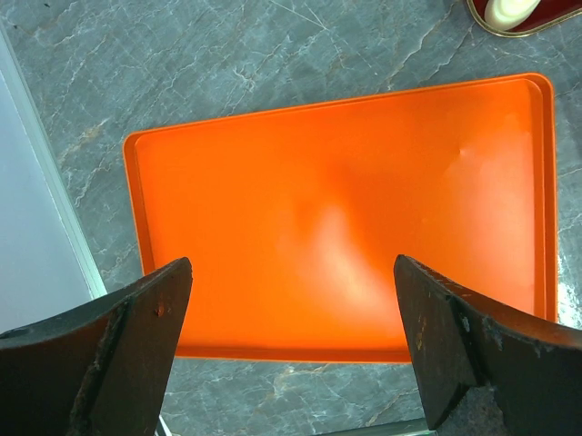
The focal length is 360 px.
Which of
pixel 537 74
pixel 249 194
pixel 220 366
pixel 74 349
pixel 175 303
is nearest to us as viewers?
pixel 74 349

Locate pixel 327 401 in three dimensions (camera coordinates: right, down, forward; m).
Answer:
(0.027, 0.158, 0.307)

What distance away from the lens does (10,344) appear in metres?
0.063

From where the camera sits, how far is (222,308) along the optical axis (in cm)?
31.7

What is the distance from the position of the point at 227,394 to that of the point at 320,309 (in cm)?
12.7

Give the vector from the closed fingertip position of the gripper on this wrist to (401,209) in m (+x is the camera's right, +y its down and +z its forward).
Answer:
(0.081, -0.026, 0.119)

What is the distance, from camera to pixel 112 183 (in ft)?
1.066

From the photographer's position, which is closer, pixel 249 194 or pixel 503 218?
pixel 503 218

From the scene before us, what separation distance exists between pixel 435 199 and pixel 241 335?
0.654ft

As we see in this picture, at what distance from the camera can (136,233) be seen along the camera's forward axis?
1.039 ft

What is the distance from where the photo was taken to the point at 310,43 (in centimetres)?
26.7

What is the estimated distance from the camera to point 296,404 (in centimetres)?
31.4

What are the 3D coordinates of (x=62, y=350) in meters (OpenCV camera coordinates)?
(-0.044, 0.025, 0.067)

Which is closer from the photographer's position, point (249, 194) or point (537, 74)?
point (537, 74)

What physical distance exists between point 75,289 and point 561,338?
1.324 feet

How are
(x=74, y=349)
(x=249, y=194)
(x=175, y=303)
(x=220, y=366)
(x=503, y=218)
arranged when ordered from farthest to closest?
(x=220, y=366), (x=249, y=194), (x=503, y=218), (x=175, y=303), (x=74, y=349)

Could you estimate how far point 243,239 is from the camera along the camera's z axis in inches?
11.89

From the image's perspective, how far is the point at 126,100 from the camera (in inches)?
12.16

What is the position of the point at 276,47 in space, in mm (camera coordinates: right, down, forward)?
(-15, -132, 273)

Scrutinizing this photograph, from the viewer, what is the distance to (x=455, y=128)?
0.252m

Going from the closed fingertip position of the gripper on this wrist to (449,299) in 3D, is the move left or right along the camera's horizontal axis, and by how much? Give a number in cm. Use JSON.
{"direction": "right", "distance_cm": 4.3}

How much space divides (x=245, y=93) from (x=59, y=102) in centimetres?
18.3

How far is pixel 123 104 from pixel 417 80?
0.805 ft

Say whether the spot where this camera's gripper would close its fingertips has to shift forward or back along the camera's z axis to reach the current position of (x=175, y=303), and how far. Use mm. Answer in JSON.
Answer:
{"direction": "back", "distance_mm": 20}

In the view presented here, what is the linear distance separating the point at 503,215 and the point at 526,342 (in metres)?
0.218

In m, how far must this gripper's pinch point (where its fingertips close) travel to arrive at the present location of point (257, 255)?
0.156

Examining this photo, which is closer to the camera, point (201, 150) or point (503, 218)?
point (503, 218)
